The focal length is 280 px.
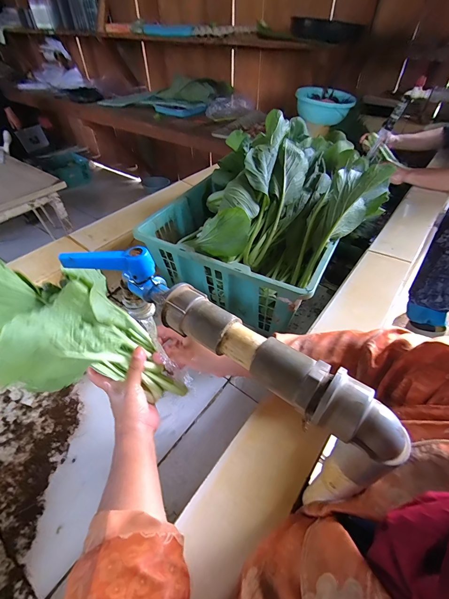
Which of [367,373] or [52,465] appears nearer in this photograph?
[367,373]

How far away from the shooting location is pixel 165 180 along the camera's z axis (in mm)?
2555

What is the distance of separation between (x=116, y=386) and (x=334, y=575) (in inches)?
11.92

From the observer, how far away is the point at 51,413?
526 millimetres

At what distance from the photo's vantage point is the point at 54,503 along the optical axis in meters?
0.43

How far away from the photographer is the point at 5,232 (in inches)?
88.58

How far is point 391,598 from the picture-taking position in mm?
137

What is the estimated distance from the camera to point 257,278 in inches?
19.14

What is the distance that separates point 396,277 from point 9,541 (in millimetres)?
801

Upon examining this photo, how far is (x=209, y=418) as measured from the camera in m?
0.50

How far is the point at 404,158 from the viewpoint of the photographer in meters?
1.22

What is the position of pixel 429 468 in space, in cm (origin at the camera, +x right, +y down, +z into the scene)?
(13.6, 11.2, 18.5)

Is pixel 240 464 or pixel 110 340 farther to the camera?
pixel 110 340

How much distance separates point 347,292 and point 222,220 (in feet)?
0.94

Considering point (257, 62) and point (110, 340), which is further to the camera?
point (257, 62)

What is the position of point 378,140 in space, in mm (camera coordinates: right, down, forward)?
(594, -610, 1072)

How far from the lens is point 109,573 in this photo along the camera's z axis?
0.733 ft

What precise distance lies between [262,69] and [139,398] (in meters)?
2.03

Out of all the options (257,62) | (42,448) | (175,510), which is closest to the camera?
(175,510)

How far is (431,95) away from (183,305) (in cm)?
115.6

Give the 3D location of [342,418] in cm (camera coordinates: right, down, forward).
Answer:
(6.8, 6.8, 16.1)

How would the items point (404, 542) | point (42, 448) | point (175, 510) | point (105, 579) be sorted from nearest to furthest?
point (404, 542), point (105, 579), point (175, 510), point (42, 448)

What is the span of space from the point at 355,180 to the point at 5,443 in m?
0.80
